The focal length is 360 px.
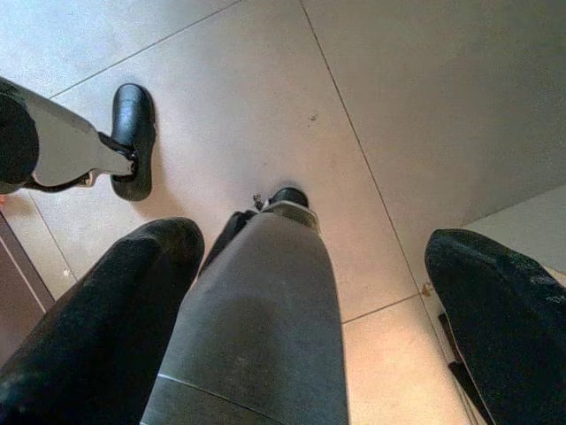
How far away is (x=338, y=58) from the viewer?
1.859 feet

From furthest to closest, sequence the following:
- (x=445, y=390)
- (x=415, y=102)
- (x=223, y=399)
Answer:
1. (x=445, y=390)
2. (x=415, y=102)
3. (x=223, y=399)

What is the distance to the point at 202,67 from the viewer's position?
0.582 metres

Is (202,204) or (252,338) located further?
(202,204)

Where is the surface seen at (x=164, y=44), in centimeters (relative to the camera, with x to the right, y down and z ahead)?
(-19.1, -26.7, 57.6)

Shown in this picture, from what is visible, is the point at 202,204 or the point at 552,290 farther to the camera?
the point at 202,204

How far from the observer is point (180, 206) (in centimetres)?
63.4

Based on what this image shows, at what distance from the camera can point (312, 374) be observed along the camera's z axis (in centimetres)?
11.2

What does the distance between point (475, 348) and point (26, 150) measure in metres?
0.344

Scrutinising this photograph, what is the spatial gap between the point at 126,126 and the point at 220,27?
22.0 cm

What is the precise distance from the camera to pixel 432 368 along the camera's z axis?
68.1 centimetres

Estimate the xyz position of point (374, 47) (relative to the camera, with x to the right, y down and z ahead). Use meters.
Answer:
(0.146, -0.256, 0.560)

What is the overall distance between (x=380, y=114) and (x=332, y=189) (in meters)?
0.145

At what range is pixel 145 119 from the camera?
1.942 ft

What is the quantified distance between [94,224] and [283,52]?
447 millimetres

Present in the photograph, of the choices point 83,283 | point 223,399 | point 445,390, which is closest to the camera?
point 83,283

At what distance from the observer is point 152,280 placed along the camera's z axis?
70mm

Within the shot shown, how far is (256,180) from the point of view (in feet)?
2.027

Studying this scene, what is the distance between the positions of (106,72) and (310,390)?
25.14 inches

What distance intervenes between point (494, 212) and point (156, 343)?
67.0cm

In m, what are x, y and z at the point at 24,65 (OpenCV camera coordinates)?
(-0.431, -0.241, 0.597)

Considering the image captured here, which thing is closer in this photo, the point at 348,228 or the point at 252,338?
the point at 252,338

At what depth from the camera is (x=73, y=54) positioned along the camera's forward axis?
58.8cm
